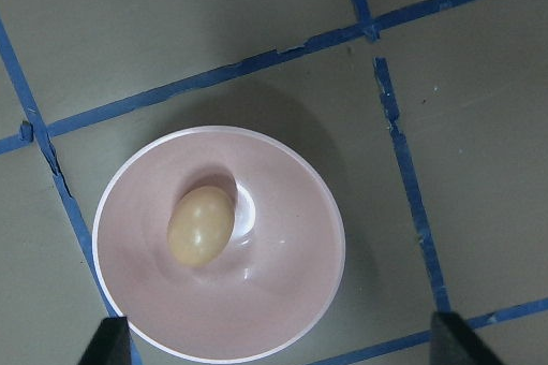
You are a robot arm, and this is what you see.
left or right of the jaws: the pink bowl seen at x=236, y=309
Left
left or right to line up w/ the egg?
Left
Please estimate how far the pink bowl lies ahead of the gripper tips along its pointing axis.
17.2 centimeters
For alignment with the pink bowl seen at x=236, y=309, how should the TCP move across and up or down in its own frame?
1.5 centimeters to the left / 7.1 centimeters down
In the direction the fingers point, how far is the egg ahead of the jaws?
17.0 centimeters
